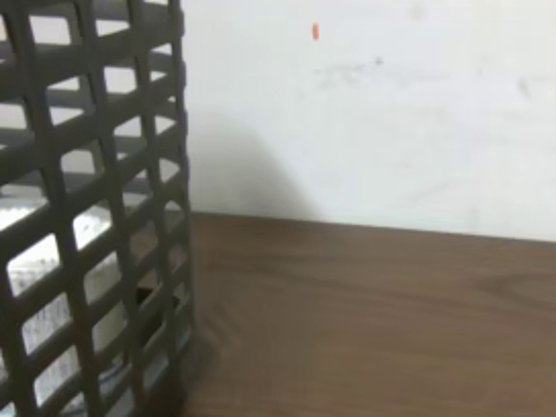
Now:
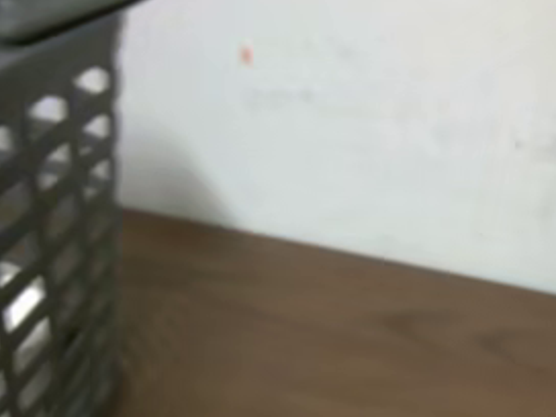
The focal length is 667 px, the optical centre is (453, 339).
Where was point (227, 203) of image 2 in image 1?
[306, 194]
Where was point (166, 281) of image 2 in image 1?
[250, 266]
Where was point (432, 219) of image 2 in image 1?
[521, 183]
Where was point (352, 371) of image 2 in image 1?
[450, 330]
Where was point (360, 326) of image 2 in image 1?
[455, 291]
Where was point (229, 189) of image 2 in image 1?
[309, 179]
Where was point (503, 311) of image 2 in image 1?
out of view
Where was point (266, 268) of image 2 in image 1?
[351, 250]
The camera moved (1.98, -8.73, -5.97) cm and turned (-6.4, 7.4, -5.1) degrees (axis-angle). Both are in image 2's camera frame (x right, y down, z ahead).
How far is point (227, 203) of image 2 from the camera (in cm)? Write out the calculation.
In image 1: (306, 194)
Lens distortion: small
Corrected for the turn = (306, 194) rotated by (6.4, -7.4, 5.1) degrees = (224, 89)
Parallax in y = 89 - 203 = -114 px
Pixels from centre = 89 - 339 = -250 px
Depth = (focal length * move down - pixels from centre * move ahead) / parallax = (667 * (-8.73) - (-250) * (-5.97)) / (-114) = (-5822.91 - 1492.5) / (-114) = -7315.41 / (-114) = 64.2 cm
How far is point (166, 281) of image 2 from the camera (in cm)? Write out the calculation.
In image 1: (250, 266)
Lens distortion: small
Corrected for the turn = (250, 266) rotated by (6.4, -7.4, 5.1) degrees = (157, 160)
Parallax in y = 160 - 281 = -121 px
Pixels from centre = 160 - 339 = -179 px
Depth = (focal length * move down - pixels from centre * move ahead) / parallax = (667 * (-8.73) - (-179) * (-5.97)) / (-121) = (-5822.91 - 1068.63) / (-121) = -6891.54 / (-121) = 57.0 cm
